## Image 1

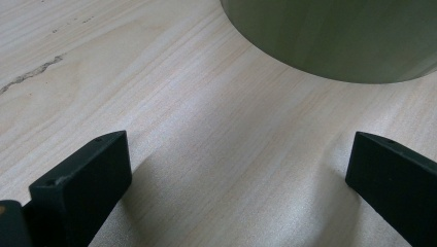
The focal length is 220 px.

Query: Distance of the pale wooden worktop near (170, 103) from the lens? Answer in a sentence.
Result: As far as I can tell, the pale wooden worktop near (170, 103) is 0.115 meters from the camera.
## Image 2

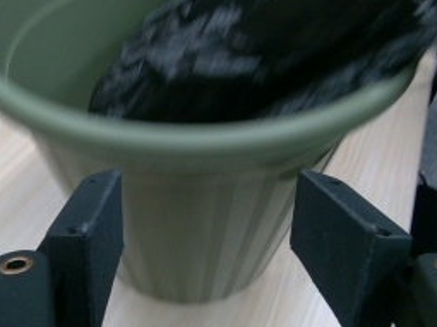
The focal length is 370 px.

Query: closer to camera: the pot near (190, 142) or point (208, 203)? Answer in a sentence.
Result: For the pot near (190, 142) versus point (208, 203), closer to the camera is the pot near (190, 142).
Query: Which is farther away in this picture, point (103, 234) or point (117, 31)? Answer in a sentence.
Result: Out of point (103, 234) and point (117, 31), the one further from the camera is point (117, 31).
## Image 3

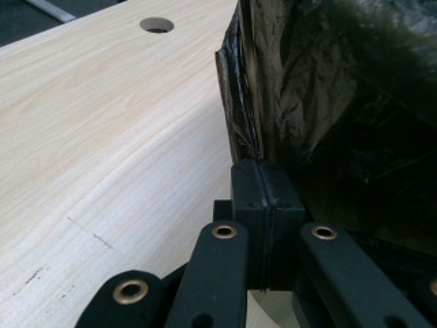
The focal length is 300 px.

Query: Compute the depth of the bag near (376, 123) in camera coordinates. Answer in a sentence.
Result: Looking through the camera, the bag near (376, 123) is about 0.080 meters away.
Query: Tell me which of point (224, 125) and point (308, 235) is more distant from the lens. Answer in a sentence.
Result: Depth comparison of point (224, 125) and point (308, 235): the farther is point (224, 125).
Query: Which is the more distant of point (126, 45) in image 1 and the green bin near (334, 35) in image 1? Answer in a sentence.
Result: Of the two, point (126, 45) in image 1 and the green bin near (334, 35) in image 1, the farther is point (126, 45) in image 1.
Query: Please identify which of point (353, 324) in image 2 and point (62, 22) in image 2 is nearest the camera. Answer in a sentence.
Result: Between point (353, 324) in image 2 and point (62, 22) in image 2, the lens is nearest to point (353, 324) in image 2.
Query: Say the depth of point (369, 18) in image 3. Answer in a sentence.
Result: Point (369, 18) in image 3 appears at a camera distance of 0.075 meters.
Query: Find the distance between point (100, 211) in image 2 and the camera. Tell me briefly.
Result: The scene depth at point (100, 211) in image 2 is 0.074 meters.
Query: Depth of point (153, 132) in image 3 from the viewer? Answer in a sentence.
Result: The range from the camera to point (153, 132) in image 3 is 0.299 meters.
